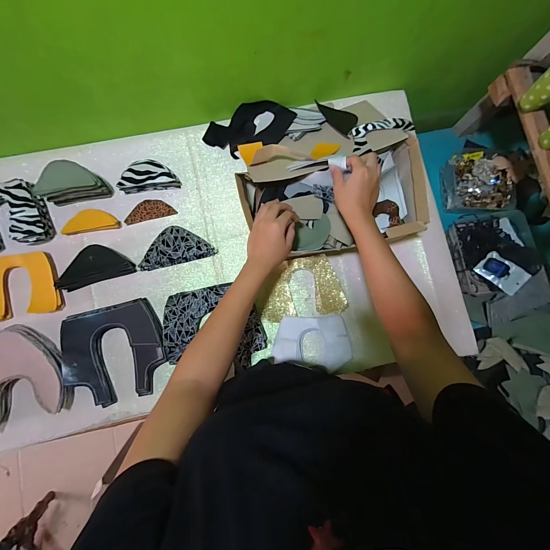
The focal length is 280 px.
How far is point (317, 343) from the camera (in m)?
0.56
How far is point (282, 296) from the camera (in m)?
0.57
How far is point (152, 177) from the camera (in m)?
0.56
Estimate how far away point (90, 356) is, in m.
0.53
